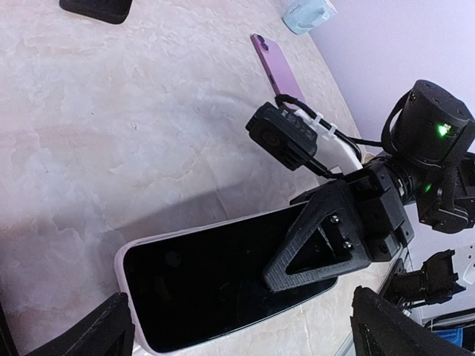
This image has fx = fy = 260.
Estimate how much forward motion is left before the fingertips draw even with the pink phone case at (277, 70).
About 13.9in
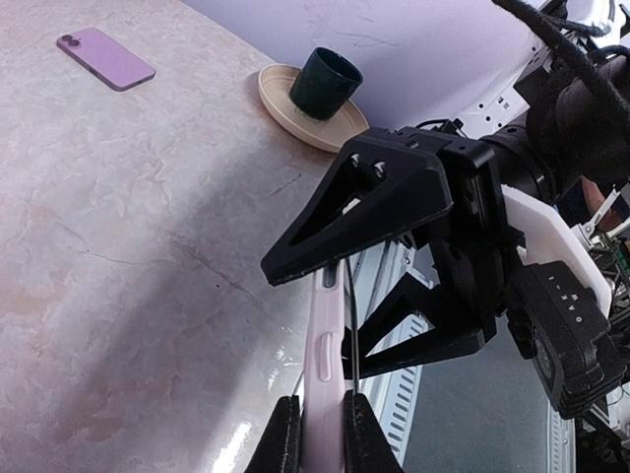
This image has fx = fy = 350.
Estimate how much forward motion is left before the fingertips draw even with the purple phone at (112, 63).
About 13.5in
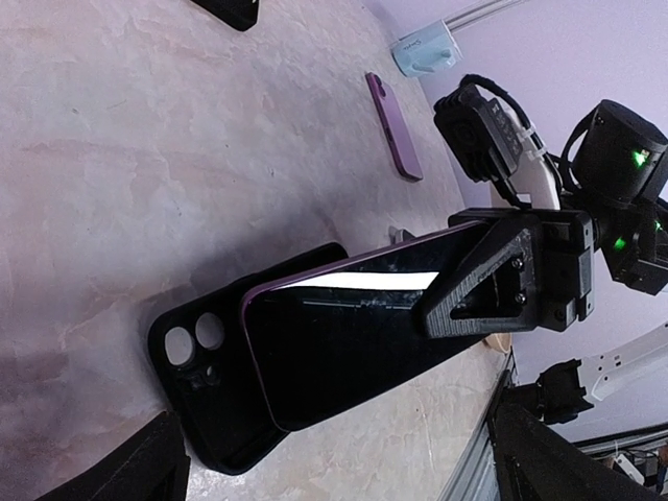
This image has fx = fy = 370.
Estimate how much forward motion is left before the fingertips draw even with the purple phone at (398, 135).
About 15.5in
